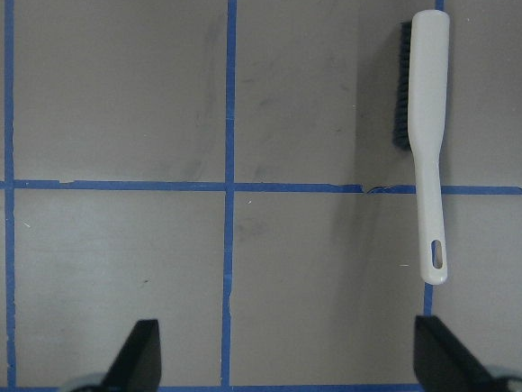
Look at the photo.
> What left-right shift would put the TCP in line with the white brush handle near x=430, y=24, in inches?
Right by 6.6 in
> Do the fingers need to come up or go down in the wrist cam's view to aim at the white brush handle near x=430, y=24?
Up
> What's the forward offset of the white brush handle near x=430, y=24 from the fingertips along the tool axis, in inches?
Around 11.1 in
